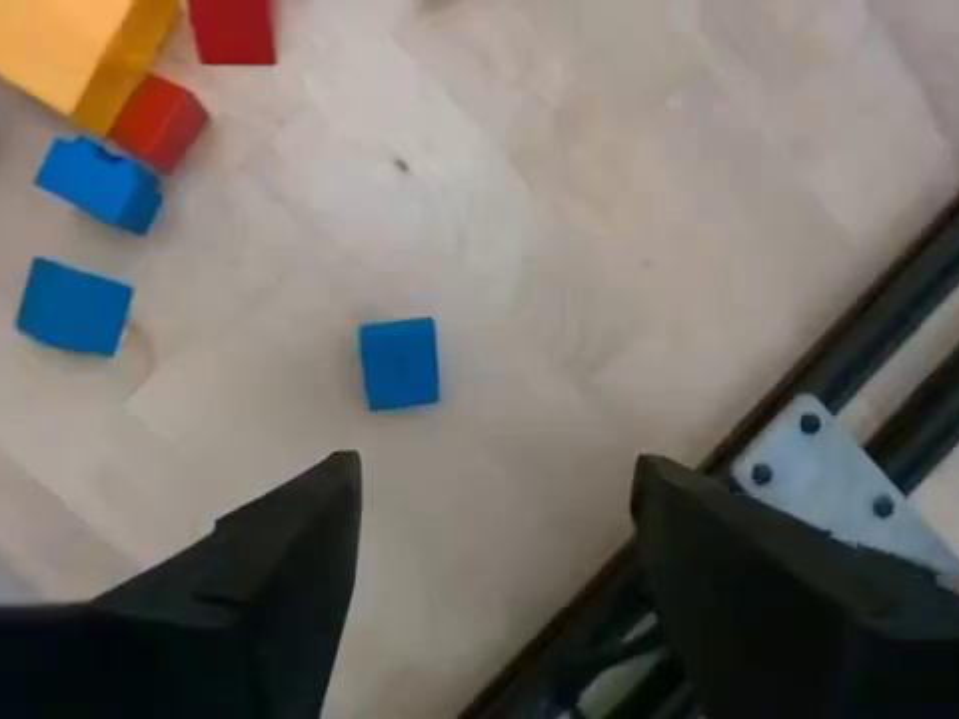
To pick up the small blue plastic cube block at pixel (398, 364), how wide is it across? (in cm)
3.4 cm.
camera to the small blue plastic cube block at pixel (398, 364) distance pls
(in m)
0.280 m.
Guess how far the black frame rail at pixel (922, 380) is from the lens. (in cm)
31.1 cm.
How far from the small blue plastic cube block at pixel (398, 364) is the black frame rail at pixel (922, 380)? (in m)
0.254 m.
